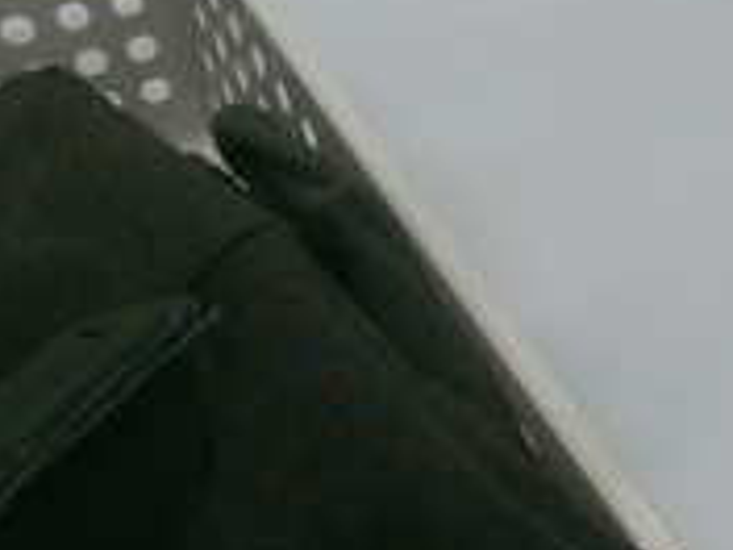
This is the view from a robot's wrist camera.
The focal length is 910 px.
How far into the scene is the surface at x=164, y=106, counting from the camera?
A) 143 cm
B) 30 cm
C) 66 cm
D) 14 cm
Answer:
B
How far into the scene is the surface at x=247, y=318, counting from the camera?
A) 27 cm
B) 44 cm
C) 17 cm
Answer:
C
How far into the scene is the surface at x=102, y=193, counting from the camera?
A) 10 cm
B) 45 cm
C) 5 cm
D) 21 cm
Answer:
D
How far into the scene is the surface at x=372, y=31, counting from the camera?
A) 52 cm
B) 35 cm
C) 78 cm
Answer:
B
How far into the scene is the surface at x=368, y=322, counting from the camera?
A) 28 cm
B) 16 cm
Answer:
B
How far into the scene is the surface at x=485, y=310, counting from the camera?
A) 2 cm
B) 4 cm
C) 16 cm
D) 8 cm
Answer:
C
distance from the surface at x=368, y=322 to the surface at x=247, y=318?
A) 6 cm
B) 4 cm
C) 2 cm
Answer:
C
